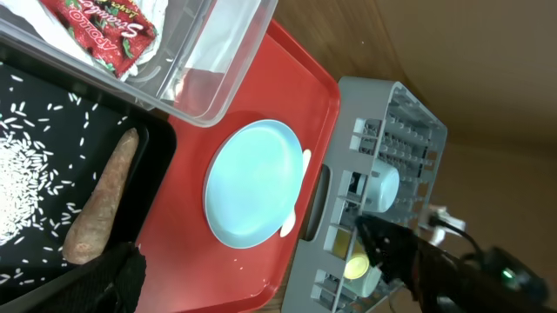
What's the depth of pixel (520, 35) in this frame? 48.7cm
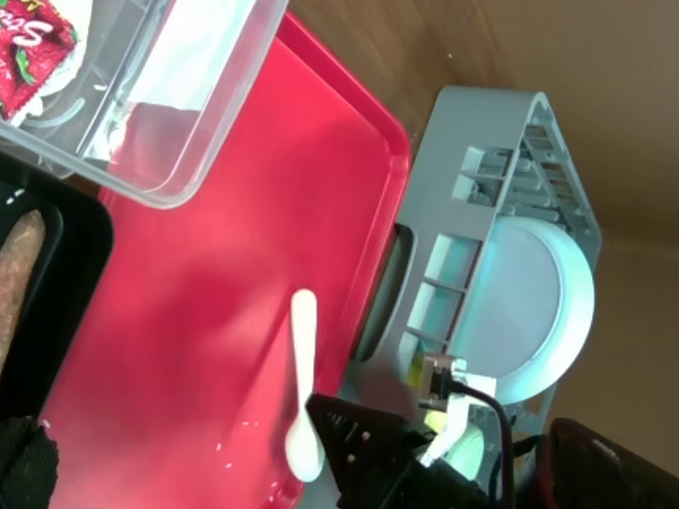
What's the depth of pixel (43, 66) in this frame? 22.3cm
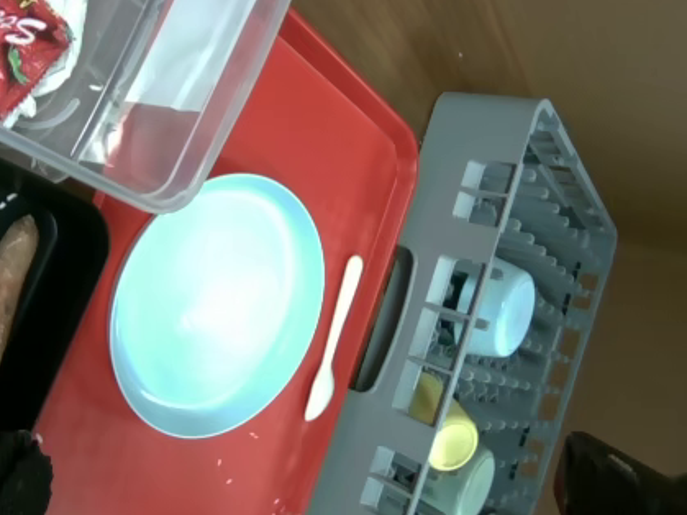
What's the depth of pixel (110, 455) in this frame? 32.7cm
